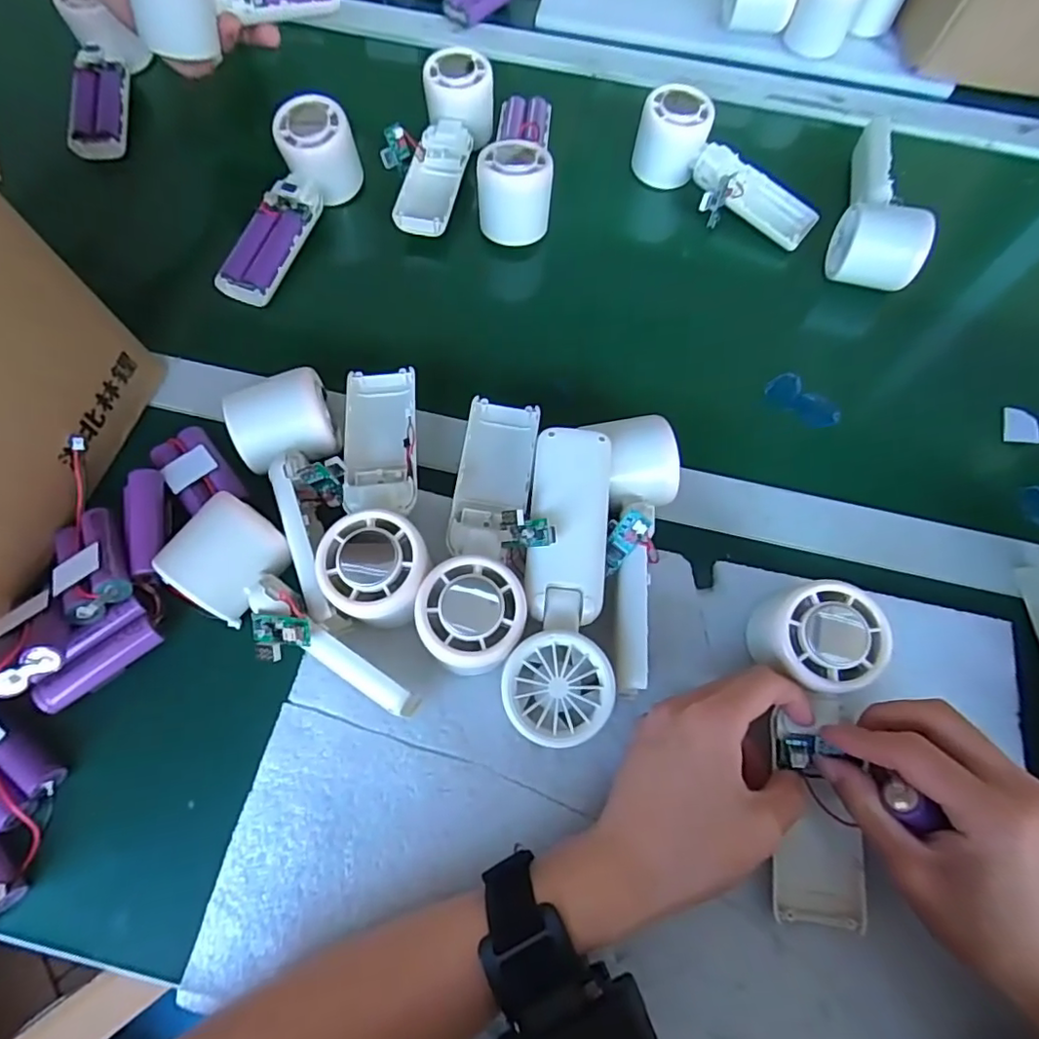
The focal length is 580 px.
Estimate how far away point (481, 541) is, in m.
0.305
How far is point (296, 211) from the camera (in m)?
0.415
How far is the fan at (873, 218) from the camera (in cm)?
46.1
